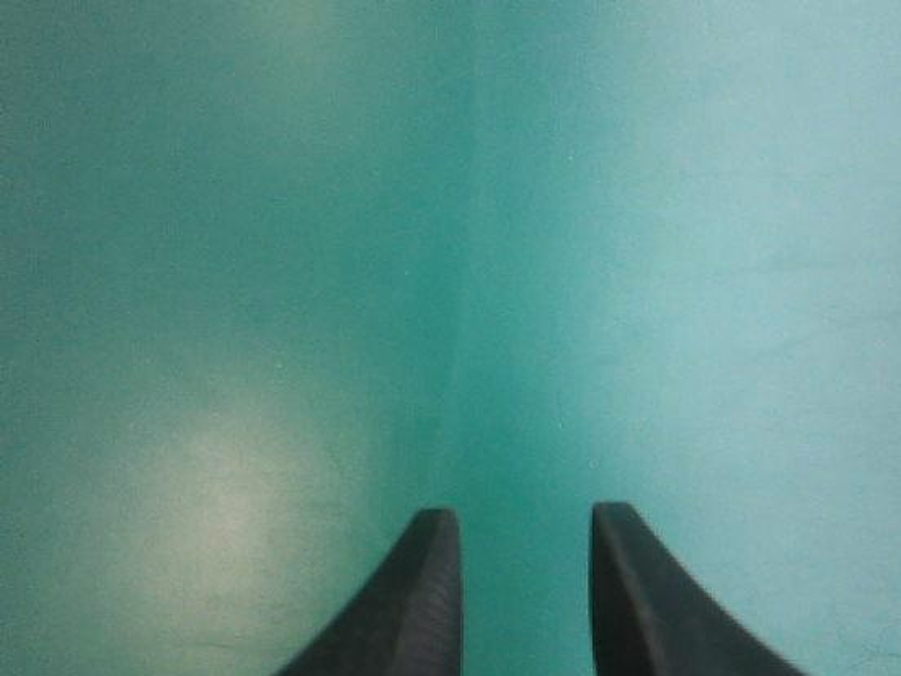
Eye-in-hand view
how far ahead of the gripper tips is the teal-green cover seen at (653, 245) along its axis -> The teal-green cover seen at (653, 245) is 15.5 centimeters ahead.
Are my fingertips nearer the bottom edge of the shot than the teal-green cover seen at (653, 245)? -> Yes.
